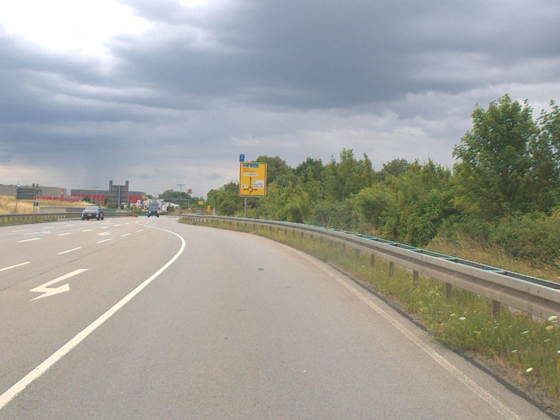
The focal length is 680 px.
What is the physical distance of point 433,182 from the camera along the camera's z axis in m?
30.8

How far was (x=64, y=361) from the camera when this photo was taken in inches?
261

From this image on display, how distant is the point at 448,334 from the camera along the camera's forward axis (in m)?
7.73

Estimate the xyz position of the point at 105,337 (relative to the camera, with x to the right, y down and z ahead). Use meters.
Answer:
(-2.01, 1.40, 7.81)

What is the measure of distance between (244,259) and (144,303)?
854 cm

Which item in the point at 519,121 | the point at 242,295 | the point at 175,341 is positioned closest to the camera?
the point at 175,341

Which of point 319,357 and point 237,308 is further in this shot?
point 237,308

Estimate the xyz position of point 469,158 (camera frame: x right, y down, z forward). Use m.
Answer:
(6.36, -1.64, 23.13)

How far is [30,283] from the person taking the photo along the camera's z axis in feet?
42.7

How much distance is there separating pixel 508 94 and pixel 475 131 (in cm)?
173

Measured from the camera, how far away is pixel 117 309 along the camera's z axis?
9.88 meters

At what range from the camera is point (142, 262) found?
17645mm

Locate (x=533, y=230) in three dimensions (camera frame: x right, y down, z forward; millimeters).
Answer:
(6544, 514, 17928)

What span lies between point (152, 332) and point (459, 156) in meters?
17.1

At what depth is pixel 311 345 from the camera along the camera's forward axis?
24.6 feet

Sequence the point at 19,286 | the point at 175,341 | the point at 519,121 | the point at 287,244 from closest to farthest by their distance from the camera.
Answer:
1. the point at 175,341
2. the point at 19,286
3. the point at 519,121
4. the point at 287,244

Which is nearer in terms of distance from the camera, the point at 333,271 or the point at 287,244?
the point at 333,271

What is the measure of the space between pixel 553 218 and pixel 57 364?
13250 millimetres

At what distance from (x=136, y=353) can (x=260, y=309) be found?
10.4 feet

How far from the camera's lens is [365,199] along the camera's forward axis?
1315 inches

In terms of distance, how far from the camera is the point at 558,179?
20551 millimetres

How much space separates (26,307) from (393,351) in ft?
18.5
